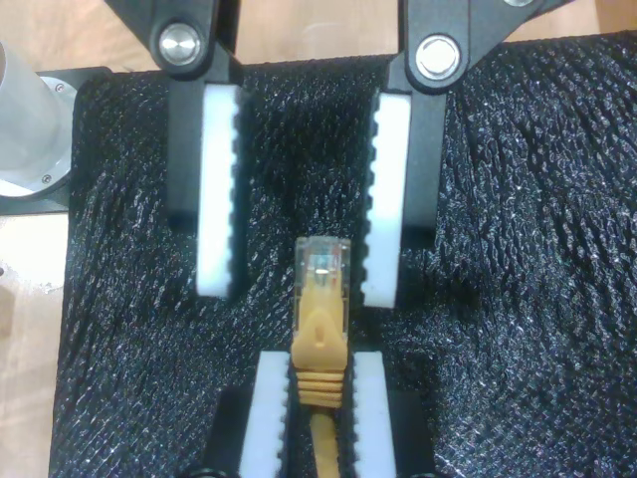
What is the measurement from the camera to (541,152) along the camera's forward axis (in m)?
0.432

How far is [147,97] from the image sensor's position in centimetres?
48.7

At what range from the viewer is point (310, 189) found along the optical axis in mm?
452

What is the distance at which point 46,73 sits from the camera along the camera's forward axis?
24.36 inches

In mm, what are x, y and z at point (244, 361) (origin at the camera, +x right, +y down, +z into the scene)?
(-58, 88, 429)

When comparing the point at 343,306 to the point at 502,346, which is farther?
the point at 502,346

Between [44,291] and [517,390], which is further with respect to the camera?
[44,291]

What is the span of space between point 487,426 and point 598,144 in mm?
209

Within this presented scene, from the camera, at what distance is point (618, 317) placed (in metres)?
0.405

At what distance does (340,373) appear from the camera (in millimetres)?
134

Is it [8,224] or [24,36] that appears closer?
[8,224]

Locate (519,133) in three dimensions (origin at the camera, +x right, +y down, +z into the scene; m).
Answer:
(0.138, -0.074, 0.437)

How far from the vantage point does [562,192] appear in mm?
425

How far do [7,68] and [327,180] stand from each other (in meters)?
0.278

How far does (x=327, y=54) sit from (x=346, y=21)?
0.037 meters

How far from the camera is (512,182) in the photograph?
1.415 ft

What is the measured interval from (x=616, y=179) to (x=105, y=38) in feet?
1.662

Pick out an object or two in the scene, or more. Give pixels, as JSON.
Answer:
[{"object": "cable", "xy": [320, 344]}]
